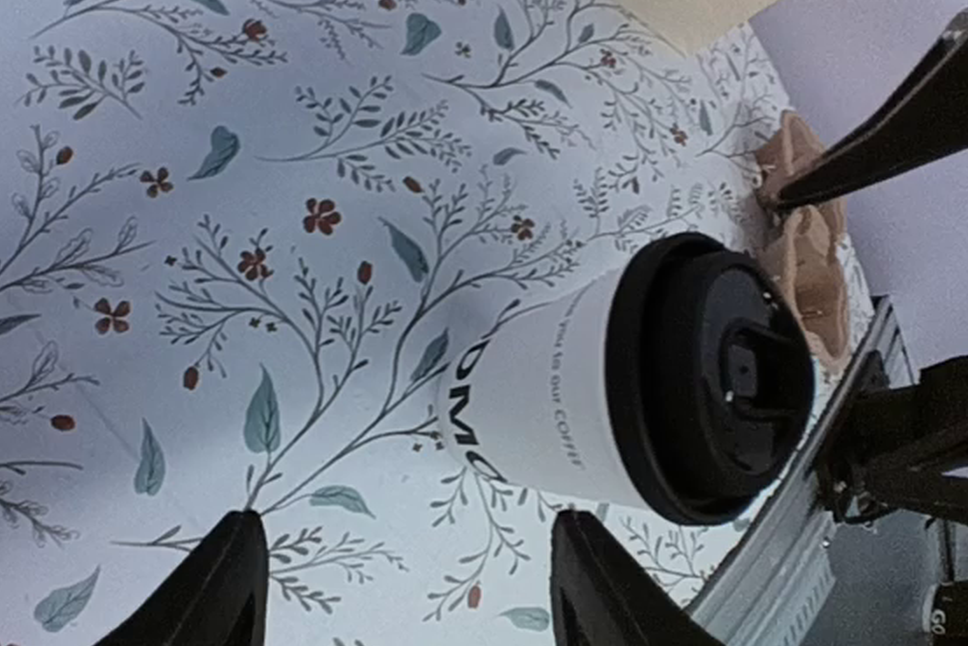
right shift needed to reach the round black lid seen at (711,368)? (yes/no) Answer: yes
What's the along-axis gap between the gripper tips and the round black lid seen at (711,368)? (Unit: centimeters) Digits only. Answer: 4.7
